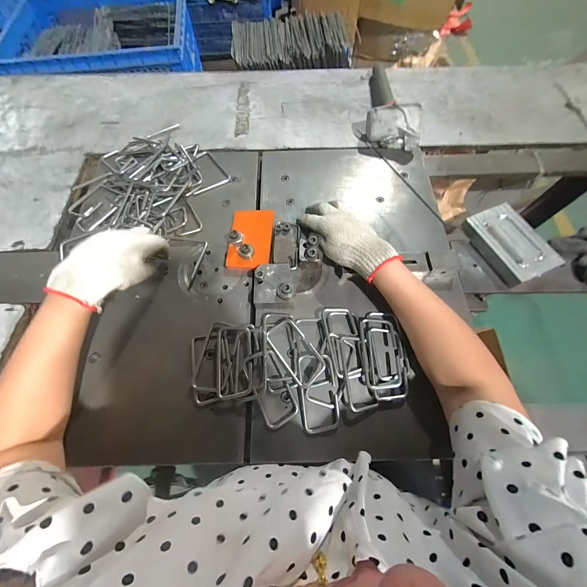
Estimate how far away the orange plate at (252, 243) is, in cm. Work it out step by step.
Endpoints: (249, 210), (249, 270)
Real size ≈ 11.0 cm
Size in the image = 270 - 210 = 60 px
Focal length ≈ 260 px
Distance = focal length · real size / size in the image = 260 · 11.0 / 60 = 47.7 cm
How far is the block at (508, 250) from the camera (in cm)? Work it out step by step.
Endpoints: (476, 213), (540, 276)
Real size ≈ 15.9 cm
Size in the image = √((540 - 476)² + (276 - 213)²) = 90 px
Distance = focal length · real size / size in the image = 260 · 15.9 / 90 = 45.9 cm
